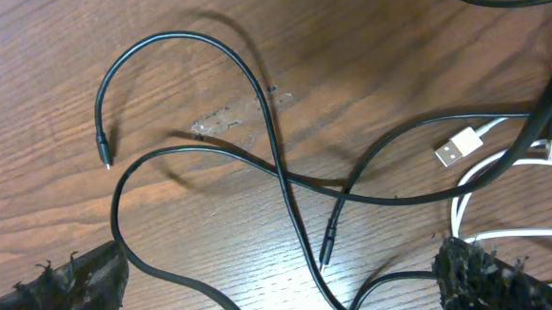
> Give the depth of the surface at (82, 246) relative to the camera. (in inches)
Looks like 10.6 inches.
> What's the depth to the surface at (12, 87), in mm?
Its depth is about 284 millimeters.
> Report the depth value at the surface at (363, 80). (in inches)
Approximately 8.3 inches.
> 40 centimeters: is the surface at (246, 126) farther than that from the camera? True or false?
false
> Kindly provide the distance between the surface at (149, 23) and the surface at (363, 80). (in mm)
approx 175 millimeters
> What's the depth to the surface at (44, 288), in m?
I'd say 0.069 meters.
